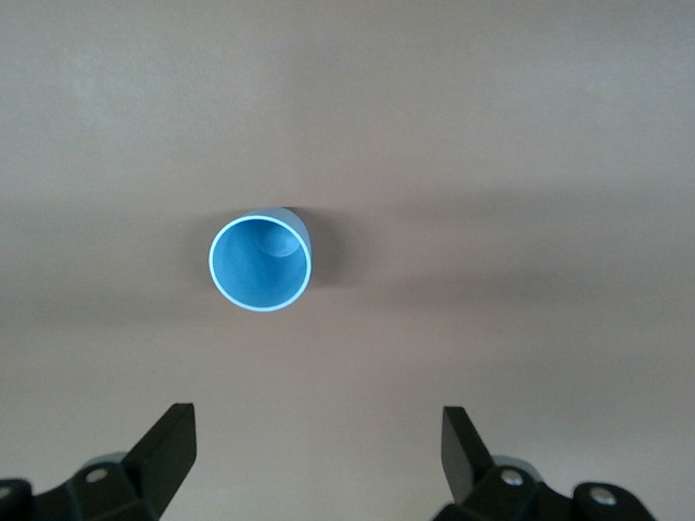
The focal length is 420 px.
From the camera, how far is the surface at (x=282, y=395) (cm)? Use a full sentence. The z-distance from the camera to the surface at (x=282, y=395) is 48.1cm.
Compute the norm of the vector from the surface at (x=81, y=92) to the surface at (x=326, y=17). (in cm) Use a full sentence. The estimated distance from the surface at (x=326, y=17) to the surface at (x=81, y=92) is 23.2cm.
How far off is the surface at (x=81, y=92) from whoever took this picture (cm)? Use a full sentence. The camera is separated from the surface at (x=81, y=92) by 38.0cm.
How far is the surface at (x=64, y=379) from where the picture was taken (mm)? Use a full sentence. Looking through the camera, the surface at (x=64, y=379) is about 467mm away.
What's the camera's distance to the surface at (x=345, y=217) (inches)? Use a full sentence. From where the picture was taken, the surface at (x=345, y=217) is about 16.6in away.
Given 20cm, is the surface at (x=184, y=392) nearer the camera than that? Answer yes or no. no
